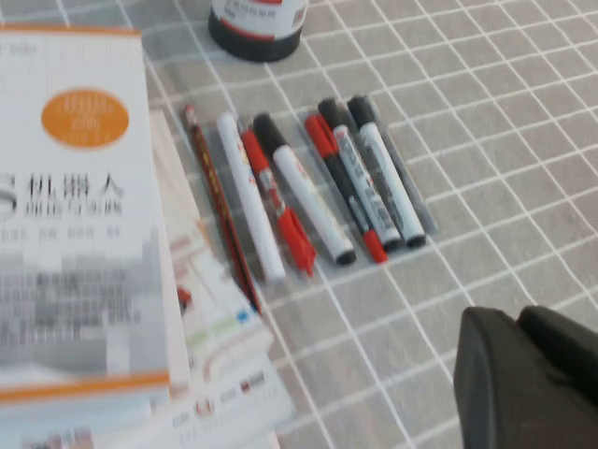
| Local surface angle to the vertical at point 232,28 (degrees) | 6 |
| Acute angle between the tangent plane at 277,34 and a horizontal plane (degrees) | 85 |
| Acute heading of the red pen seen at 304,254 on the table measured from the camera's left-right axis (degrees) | 64 |
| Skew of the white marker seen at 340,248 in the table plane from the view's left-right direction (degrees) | 60 |
